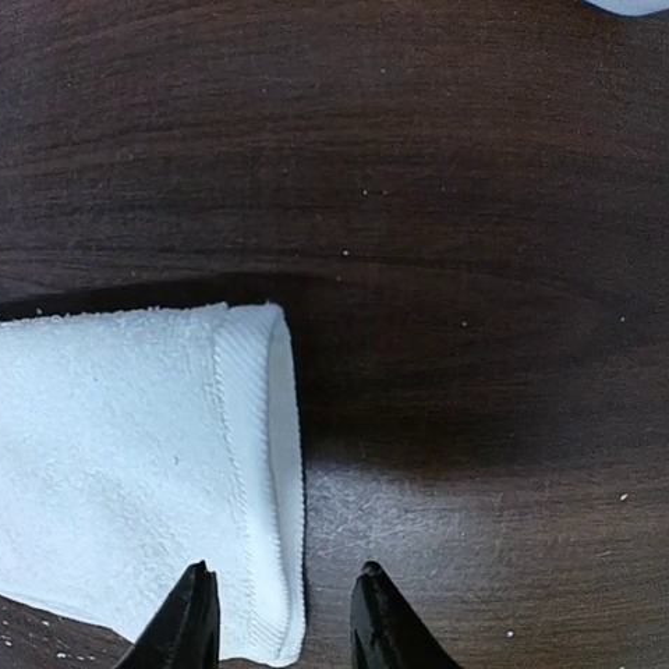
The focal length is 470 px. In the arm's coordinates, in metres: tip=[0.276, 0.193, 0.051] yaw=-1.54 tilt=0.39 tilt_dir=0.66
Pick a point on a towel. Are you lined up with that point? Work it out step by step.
Towel: pixel (53, 463)
Going straight down, the gripper lands at: (316, 503)
Gap right in the picture ≈ -0.086 m
Gap up in the picture ≈ 0.008 m
Picture right, in the arm's axes = (cos(yaw), sin(yaw)) = (cos(-1.54), sin(-1.54)) = (0.031, -1.000)
Picture up, in the arm's axes = (-sin(yaw), cos(yaw)) = (1.000, 0.031)
Move = gap right × picture right + gap up × picture up = -0.086 × (0.031, -1.000) + 0.008 × (1.000, 0.031) = (0.005, 0.086) m
Goal = tip + move = (0.276, 0.193) + (0.005, 0.086) = (0.281, 0.279) m
Distance to move = √(0.005² + 0.086²) = 0.086 m
Lined up (within 0.02 m)? 0.086 ≥ 0.02, so no
